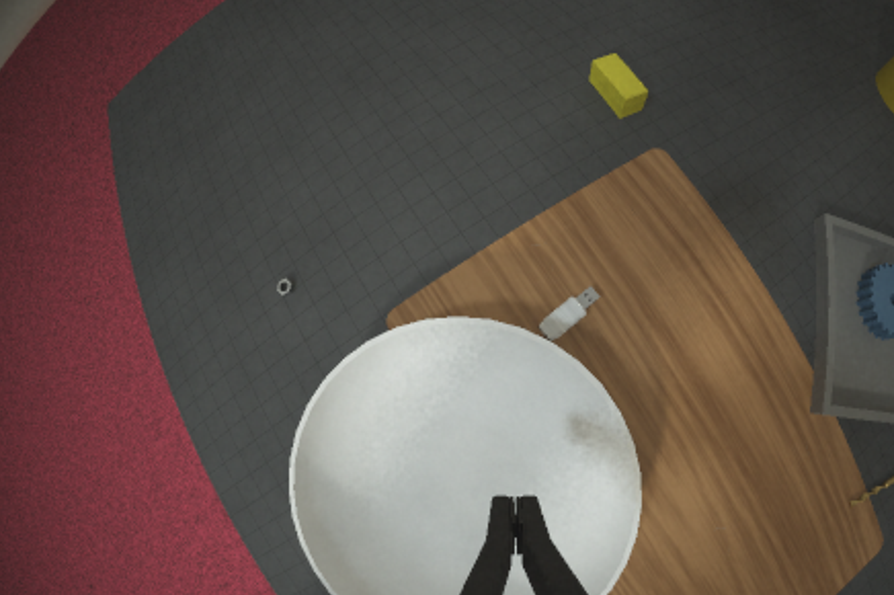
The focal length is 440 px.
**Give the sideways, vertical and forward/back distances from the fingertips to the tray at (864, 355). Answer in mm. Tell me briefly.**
Travel 245 millimeters right, 33 millimeters up and 84 millimeters forward.

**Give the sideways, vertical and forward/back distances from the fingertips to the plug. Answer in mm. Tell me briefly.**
Travel 33 millimeters right, 53 millimeters up and 101 millimeters forward.

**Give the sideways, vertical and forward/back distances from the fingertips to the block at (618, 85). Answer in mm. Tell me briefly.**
Travel 72 millimeters right, 195 millimeters up and 139 millimeters forward.

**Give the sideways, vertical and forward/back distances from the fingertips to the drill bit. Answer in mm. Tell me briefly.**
Travel 267 millimeters right, 52 millimeters down and 49 millimeters forward.

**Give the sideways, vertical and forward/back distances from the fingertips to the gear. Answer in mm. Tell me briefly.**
Travel 257 millimeters right, 71 millimeters up and 80 millimeters forward.

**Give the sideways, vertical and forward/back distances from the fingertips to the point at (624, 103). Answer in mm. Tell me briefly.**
Travel 76 millimeters right, 182 millimeters up and 139 millimeters forward.

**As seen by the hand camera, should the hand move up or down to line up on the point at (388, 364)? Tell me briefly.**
Looks like up.

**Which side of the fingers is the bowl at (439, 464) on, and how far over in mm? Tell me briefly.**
Probably 37 millimeters left.

